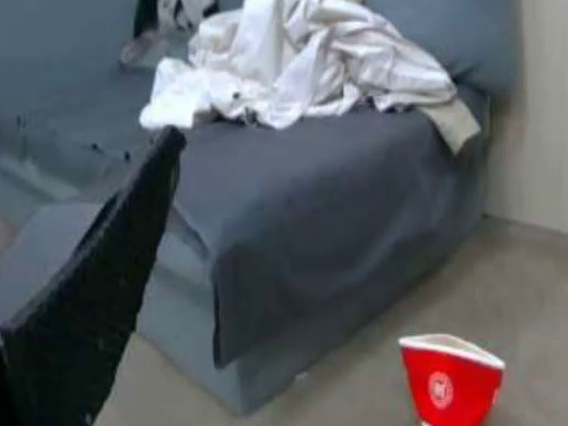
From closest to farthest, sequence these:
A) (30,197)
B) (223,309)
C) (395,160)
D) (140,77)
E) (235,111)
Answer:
(223,309)
(395,160)
(235,111)
(30,197)
(140,77)

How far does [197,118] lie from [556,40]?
73.7cm

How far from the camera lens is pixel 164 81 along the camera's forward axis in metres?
1.22

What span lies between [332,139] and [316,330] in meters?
0.24

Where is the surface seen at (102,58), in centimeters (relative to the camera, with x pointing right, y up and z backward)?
(-57.2, 37.3, -179.4)

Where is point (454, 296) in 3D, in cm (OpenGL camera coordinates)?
(33.1, -12.3, -100.6)

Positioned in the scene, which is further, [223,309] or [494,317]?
[494,317]

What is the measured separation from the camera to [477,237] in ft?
3.85

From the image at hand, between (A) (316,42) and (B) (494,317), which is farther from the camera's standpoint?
(A) (316,42)

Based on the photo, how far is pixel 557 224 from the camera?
1.12 m

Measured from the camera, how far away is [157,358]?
1026 millimetres

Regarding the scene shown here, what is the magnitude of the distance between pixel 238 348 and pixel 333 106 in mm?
423

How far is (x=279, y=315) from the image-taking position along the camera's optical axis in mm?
795

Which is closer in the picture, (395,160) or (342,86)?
(395,160)

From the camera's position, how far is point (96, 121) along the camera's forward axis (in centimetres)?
118.8

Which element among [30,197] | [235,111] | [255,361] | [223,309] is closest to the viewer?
[223,309]

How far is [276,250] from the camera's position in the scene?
0.77m

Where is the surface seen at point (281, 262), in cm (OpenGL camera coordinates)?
(-0.2, -5.3, -77.4)

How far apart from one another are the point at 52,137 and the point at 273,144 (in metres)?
0.51

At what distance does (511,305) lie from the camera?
95.1cm

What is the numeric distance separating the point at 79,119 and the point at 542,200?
103.2 centimetres

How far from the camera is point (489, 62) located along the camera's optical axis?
1044 mm

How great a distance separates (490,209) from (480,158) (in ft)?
0.56
